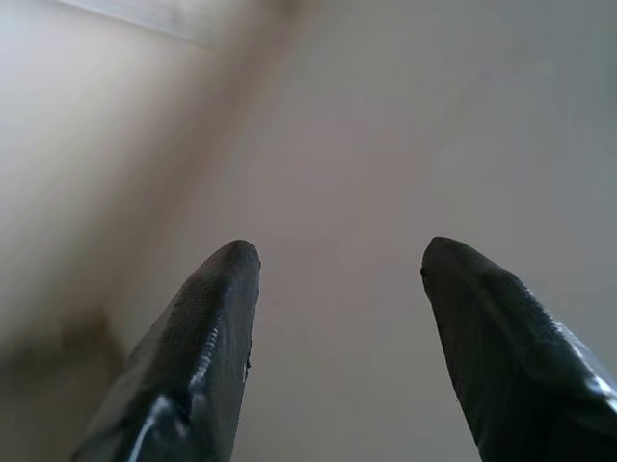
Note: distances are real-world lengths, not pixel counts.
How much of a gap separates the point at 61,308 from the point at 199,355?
881 mm

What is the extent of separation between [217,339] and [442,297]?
0.182 feet

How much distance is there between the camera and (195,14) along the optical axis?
0.338m

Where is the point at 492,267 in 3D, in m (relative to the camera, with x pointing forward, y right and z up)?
(0.079, 0.038, -0.008)

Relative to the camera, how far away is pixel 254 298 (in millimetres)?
96

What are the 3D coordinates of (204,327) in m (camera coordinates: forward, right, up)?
(0.062, -0.017, -0.016)

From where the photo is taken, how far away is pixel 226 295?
71 mm

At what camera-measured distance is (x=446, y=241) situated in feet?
0.322

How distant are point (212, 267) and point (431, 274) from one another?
5.5cm

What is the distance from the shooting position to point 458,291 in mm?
82

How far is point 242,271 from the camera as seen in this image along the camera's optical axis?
0.083 metres

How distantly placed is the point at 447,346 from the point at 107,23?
1.130ft

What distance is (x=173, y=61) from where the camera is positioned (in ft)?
1.213

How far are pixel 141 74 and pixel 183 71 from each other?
42 millimetres

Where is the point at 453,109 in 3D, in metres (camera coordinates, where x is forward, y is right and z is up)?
(0.387, 0.145, 0.117)

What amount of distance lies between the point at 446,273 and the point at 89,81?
14.37 inches

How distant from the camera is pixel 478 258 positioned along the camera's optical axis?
8.4 cm

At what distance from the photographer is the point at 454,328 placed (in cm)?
8.4
